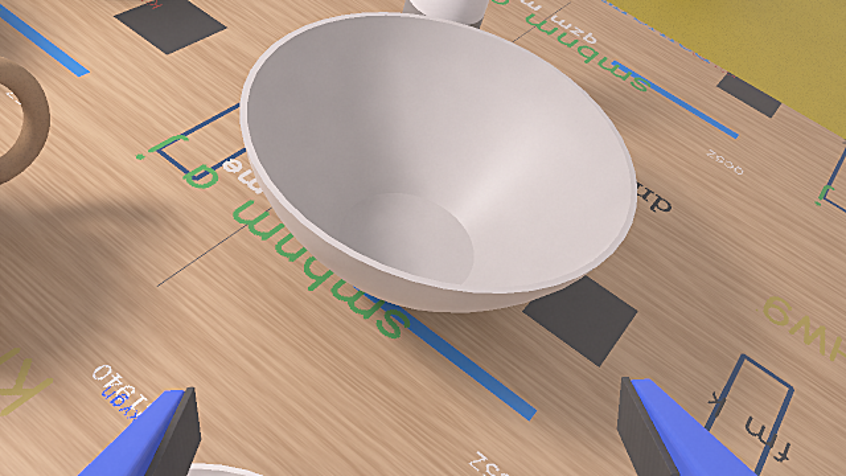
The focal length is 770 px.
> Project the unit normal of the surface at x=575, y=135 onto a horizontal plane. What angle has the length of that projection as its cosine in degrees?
25
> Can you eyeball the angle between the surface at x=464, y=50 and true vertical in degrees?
21
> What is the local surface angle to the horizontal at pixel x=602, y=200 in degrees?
65
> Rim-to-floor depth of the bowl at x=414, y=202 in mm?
73
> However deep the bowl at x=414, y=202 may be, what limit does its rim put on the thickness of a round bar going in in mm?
166
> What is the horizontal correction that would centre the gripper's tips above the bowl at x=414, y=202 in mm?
167
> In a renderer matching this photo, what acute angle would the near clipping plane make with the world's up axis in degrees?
46
